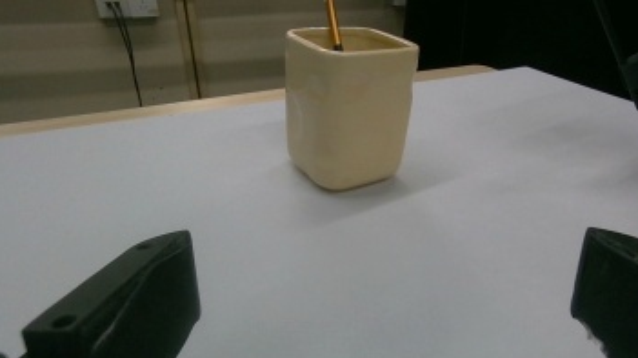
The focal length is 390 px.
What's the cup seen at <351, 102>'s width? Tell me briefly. The span of the cup seen at <351, 102> from edge to edge is 10 cm.
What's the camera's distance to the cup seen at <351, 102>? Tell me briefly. The camera is separated from the cup seen at <351, 102> by 27 cm.
